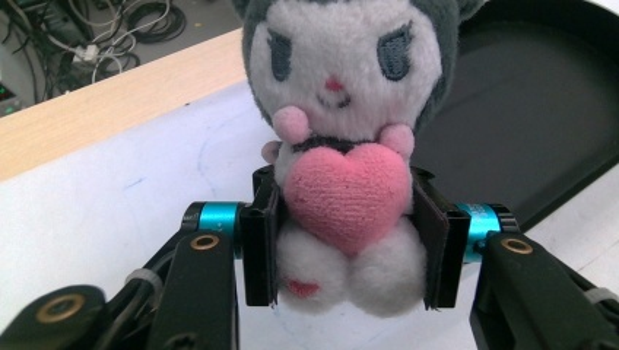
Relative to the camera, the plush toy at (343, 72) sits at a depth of 6.0cm.
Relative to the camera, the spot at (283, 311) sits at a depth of 17.9cm.
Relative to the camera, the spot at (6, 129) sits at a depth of 25.8cm.
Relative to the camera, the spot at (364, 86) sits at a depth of 6.1cm.
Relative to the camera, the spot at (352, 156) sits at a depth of 6.1cm.
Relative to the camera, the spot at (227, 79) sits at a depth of 28.4cm.
